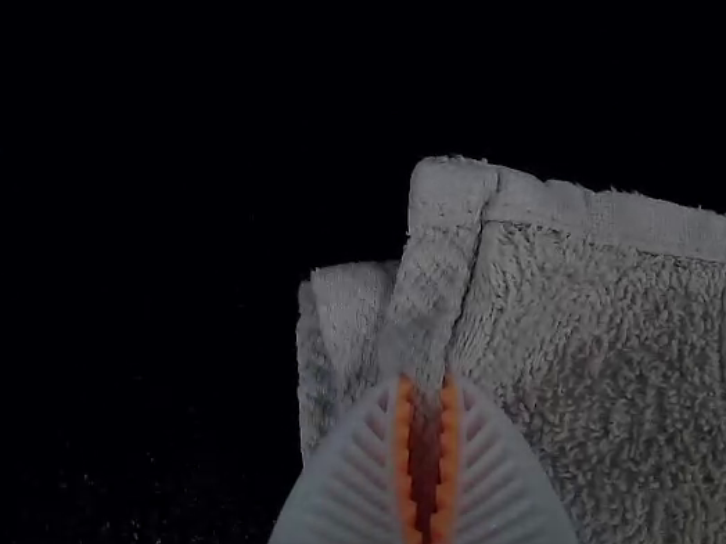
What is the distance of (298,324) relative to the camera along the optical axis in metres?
0.157

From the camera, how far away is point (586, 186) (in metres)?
0.162

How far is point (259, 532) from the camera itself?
151 millimetres

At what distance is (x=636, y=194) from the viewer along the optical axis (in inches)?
6.36

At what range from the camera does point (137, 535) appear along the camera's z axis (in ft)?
0.499

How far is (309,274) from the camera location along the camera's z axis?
0.544 feet
